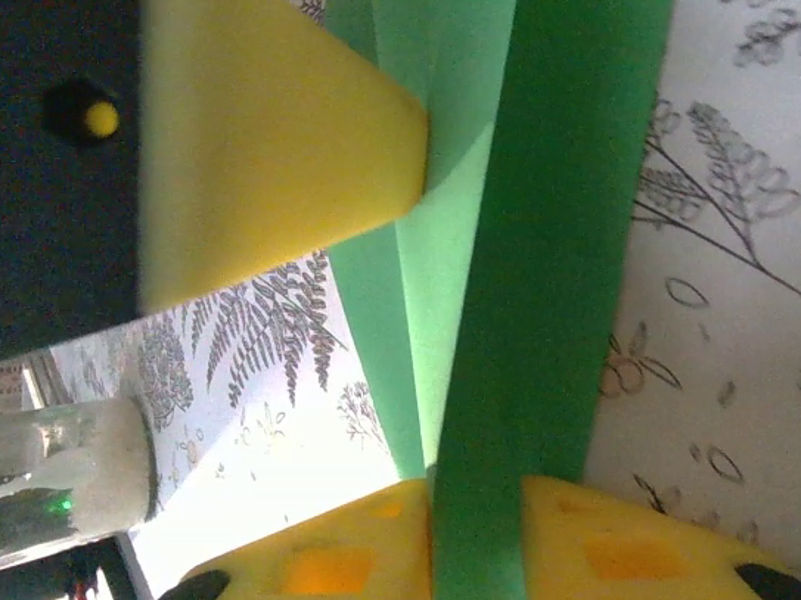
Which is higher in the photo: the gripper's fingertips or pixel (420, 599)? the gripper's fingertips
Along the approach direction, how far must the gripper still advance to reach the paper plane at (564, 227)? 11 millimeters
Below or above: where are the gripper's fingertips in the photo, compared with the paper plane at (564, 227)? below
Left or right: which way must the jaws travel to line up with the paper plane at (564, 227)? right
